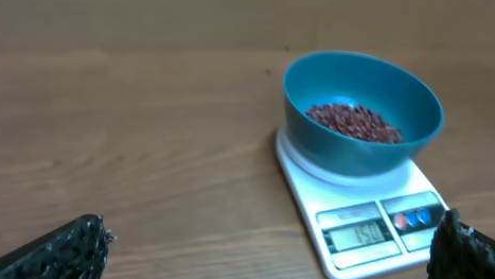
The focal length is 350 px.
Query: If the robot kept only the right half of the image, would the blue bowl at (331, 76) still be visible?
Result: Yes
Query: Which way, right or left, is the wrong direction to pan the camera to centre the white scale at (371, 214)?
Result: Left
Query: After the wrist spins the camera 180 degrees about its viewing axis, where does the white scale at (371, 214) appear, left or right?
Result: Left
